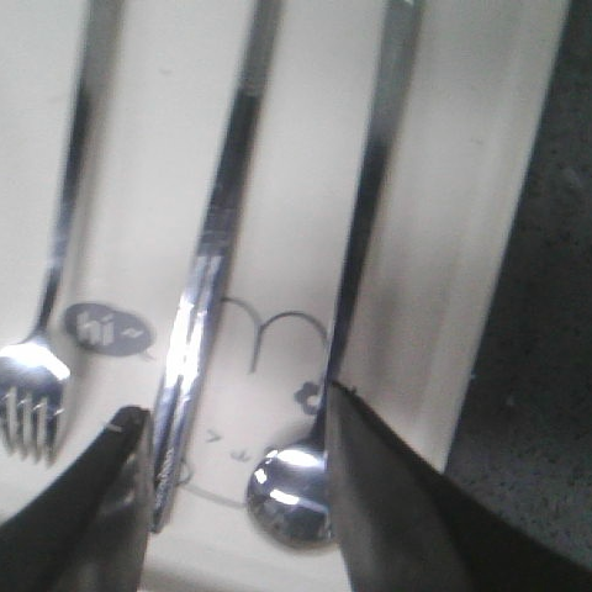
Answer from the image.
* **gripper-frame offset to the spoon @ [287, 505]:** Right: 1.5 cm, down: 6.7 cm and forward: 6.2 cm.
* **end effector advance needed to reach the fork @ [30, 375]:** 8.1 cm.
* **sideways offset of the fork @ [30, 375] from fingertips:** Left: 7.0 cm.
